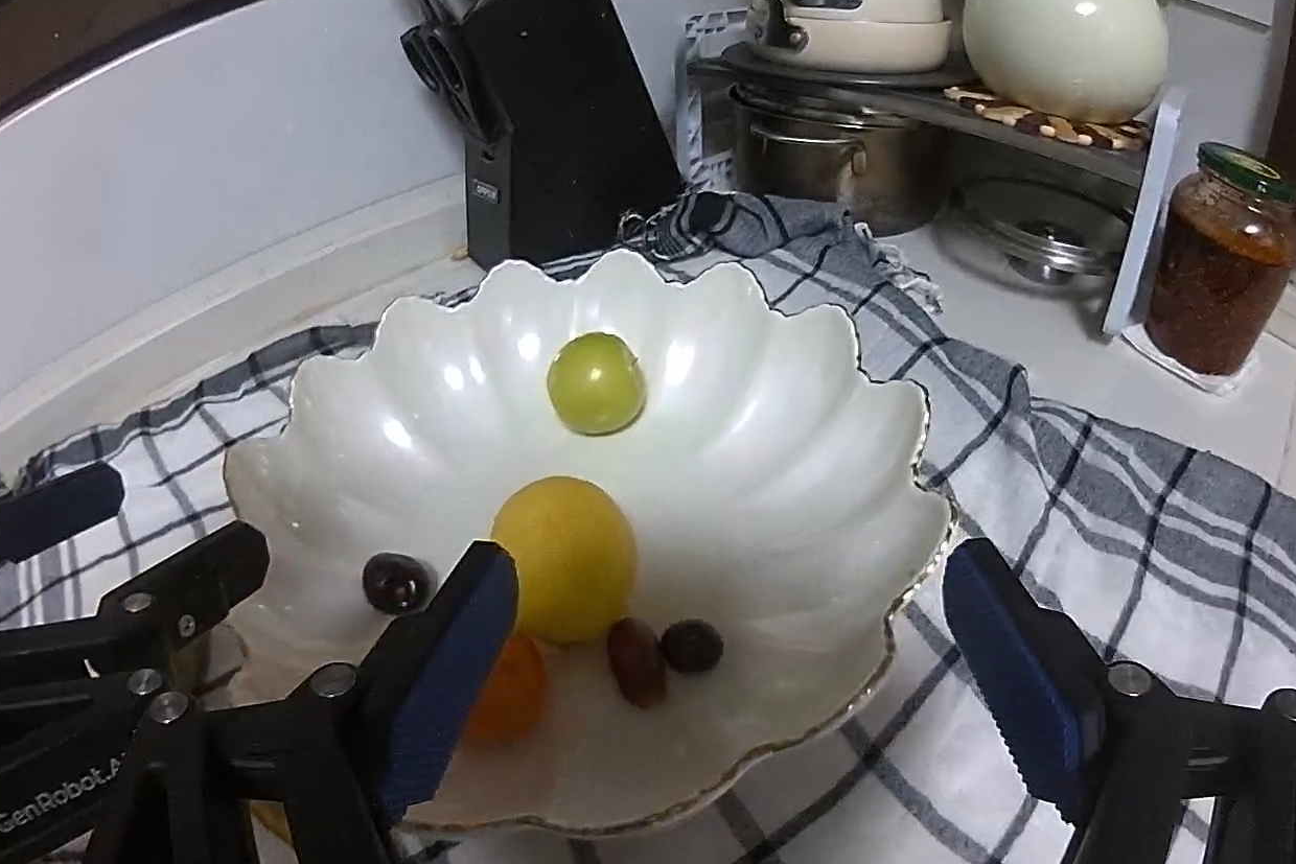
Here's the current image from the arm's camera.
(1) Measure the width of the green fruit near (x=595, y=382) from the image.
1) 5 centimetres
2) 3 centimetres
Solution: 1)
(2) Depth of the yellow lemon near (x=569, y=556) from the viewer?
1) 11 centimetres
2) 37 centimetres
3) 6 centimetres
4) 20 centimetres
Solution: 4)
(3) the white scalloped bowl near (x=772, y=477) vs the red date near (x=637, y=660), which is further away
1) the white scalloped bowl
2) the red date
Solution: 1)
